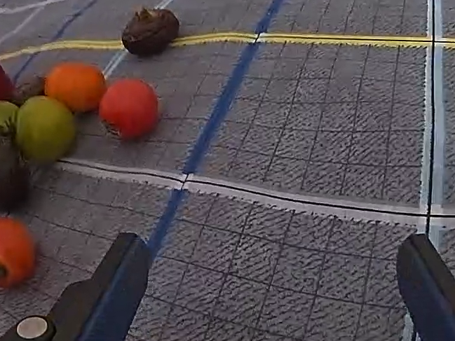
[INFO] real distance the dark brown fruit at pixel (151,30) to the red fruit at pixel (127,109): 8.2 cm
